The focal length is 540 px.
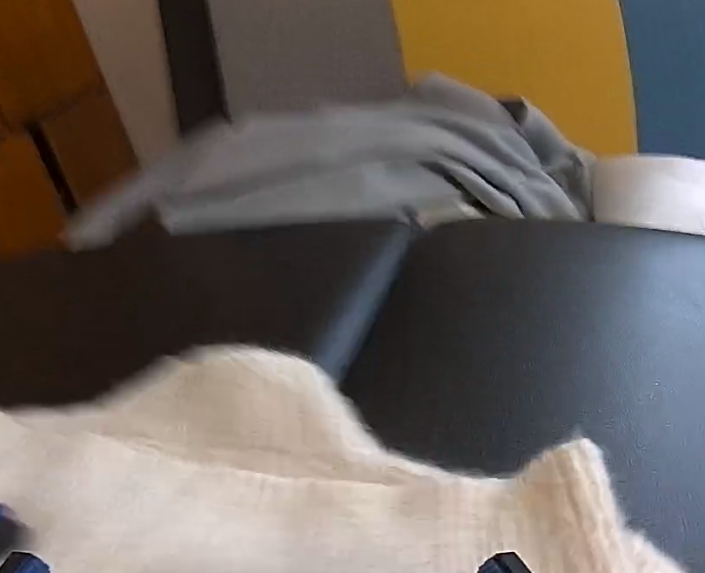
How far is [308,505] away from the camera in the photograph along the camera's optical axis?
0.187m

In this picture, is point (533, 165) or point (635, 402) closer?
point (635, 402)

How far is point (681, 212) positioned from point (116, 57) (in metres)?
1.435

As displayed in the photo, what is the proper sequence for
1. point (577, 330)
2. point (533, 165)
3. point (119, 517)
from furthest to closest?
point (533, 165) > point (577, 330) > point (119, 517)

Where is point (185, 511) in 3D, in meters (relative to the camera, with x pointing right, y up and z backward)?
(-0.064, -0.087, -0.190)

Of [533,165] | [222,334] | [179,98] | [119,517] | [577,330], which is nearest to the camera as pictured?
[119,517]

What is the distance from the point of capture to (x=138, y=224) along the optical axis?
803 millimetres

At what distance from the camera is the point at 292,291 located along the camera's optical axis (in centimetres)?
37.8

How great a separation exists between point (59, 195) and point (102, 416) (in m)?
1.201

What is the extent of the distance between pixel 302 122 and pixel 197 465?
73.9 centimetres

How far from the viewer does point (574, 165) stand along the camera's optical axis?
0.763 metres

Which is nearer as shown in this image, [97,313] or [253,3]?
[97,313]

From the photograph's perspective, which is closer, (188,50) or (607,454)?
(607,454)

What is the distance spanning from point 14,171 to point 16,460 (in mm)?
1137

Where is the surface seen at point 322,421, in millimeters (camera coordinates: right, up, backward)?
(-12, -55, -213)

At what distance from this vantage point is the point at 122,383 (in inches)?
12.56

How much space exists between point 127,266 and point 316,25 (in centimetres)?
65.4

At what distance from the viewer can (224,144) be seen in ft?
2.887

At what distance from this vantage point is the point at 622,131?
2.569 feet

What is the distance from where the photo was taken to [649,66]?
725 mm

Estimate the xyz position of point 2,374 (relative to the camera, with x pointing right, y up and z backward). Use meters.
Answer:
(-0.284, -0.062, -0.368)

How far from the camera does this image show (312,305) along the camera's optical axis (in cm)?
35.5

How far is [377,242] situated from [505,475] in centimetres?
24.0
